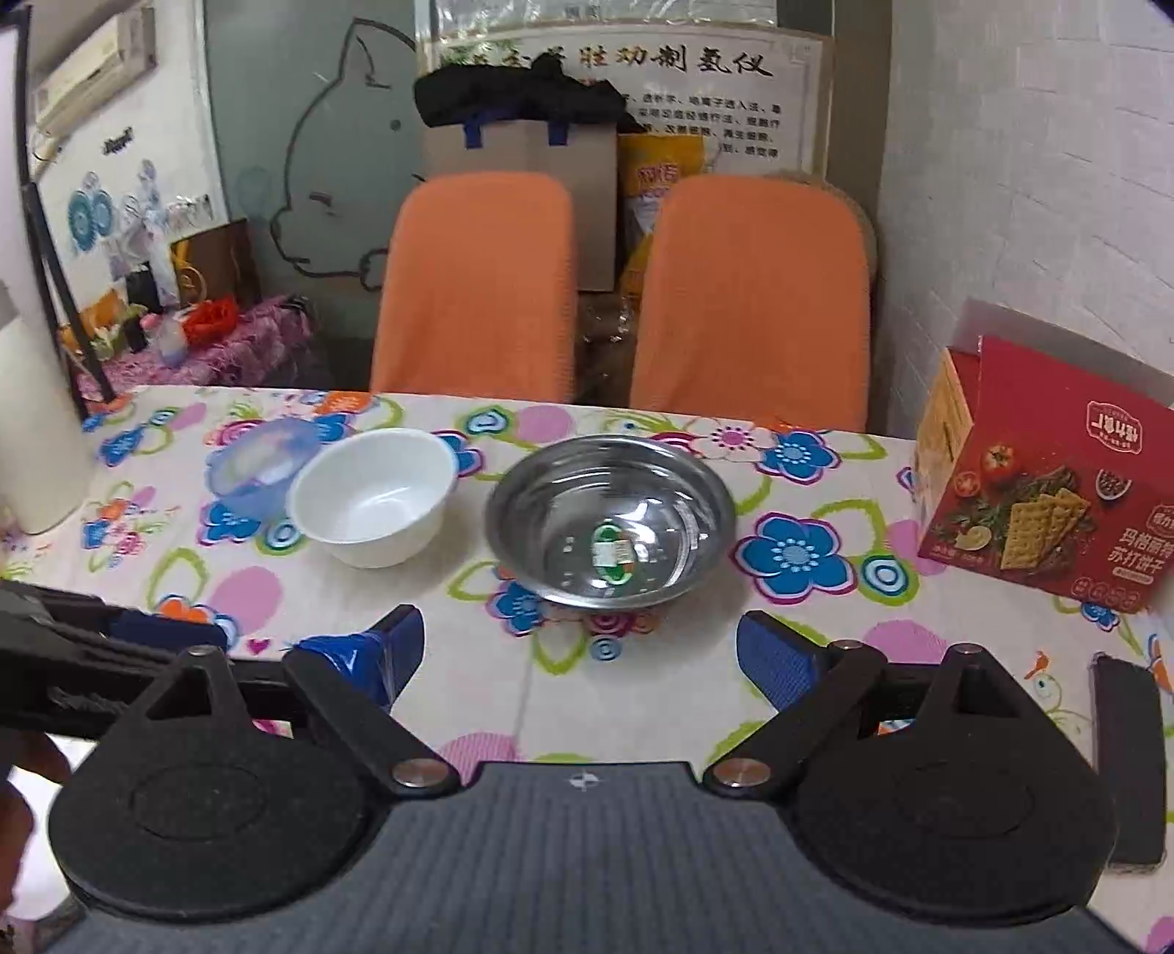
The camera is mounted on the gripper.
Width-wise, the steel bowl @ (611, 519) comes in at 14.2 centimeters.
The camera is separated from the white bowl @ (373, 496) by 38.4 centimeters.
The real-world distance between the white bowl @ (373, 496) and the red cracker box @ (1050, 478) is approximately 46.6 centimeters.
